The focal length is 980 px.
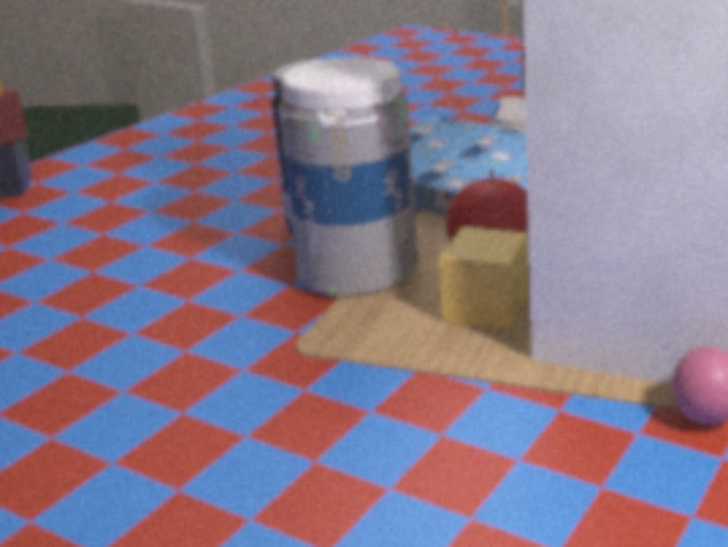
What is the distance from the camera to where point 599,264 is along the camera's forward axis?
0.536 metres

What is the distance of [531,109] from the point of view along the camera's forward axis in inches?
20.21

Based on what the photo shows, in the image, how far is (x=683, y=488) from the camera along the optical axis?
477 millimetres

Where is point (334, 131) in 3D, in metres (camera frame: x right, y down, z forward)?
(-0.018, -0.089, 0.618)

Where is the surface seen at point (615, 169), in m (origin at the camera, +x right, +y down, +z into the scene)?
(0.133, -0.054, 0.505)

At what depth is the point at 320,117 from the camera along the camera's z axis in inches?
24.34

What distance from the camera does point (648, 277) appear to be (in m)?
0.525

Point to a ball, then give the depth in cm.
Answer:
(707,385), 49.1 cm

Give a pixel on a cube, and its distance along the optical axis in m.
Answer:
(485, 277), 0.609 m

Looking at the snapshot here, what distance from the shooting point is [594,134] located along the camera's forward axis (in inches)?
19.76

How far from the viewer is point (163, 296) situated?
712 mm

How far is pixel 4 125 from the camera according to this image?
34.63 inches
